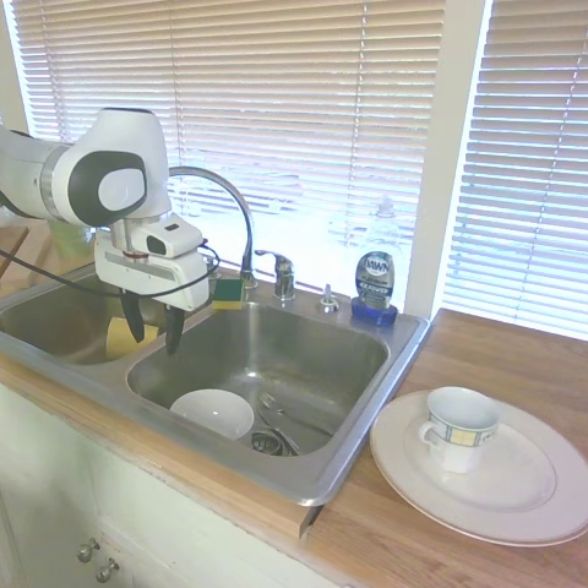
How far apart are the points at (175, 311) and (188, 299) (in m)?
0.050
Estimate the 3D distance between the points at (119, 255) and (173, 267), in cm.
12.1
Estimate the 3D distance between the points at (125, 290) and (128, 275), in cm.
4.0
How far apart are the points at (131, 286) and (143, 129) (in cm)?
22.9
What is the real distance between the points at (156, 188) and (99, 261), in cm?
18.0
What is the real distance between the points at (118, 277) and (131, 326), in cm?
8.7
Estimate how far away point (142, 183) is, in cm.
57.0
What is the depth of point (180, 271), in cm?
61.6
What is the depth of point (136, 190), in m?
0.561
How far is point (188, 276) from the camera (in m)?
0.622
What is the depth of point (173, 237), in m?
0.620
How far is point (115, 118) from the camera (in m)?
0.563
